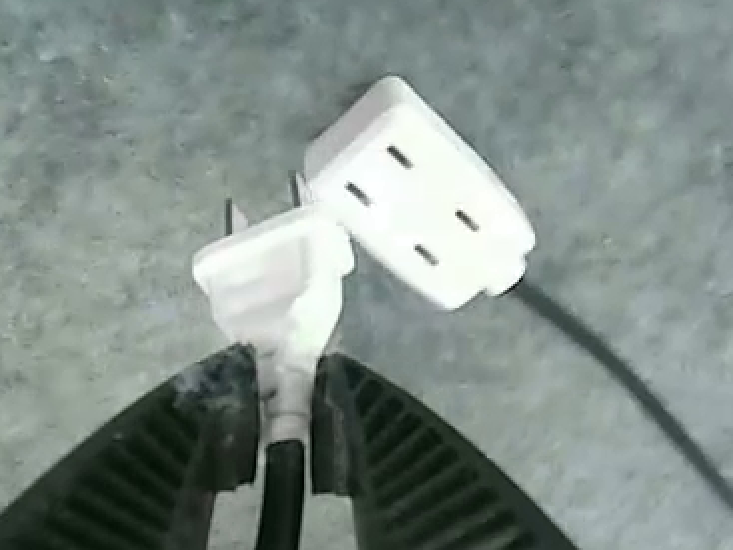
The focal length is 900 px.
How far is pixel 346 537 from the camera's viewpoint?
0.263 m

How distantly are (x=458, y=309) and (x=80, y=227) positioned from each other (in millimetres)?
95

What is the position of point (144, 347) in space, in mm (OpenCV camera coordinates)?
(-56, 18, 228)

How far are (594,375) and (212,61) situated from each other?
0.128 meters

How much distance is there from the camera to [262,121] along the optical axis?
20.2 centimetres

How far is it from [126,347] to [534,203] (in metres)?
0.108

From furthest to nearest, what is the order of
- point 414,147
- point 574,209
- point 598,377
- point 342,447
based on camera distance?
point 598,377, point 574,209, point 414,147, point 342,447

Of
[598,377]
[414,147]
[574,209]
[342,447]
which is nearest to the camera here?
[342,447]

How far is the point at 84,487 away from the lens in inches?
3.87

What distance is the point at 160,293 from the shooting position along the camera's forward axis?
221 mm

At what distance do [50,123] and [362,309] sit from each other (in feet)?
0.283

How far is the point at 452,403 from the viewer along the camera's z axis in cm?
24.3

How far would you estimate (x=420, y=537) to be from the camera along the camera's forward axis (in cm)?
9.7

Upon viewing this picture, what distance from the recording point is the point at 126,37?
0.190 m

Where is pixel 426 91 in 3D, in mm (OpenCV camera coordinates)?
(14, -41, 201)

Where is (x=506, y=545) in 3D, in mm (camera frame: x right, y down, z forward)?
(14, 28, 94)

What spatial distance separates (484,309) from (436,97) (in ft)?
0.189

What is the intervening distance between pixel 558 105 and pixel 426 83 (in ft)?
0.101

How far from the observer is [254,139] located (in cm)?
20.4

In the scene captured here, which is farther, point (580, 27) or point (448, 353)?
point (448, 353)

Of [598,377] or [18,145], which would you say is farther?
[598,377]

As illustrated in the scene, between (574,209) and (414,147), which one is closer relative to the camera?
(414,147)

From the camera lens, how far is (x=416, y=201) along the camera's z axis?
19.2cm
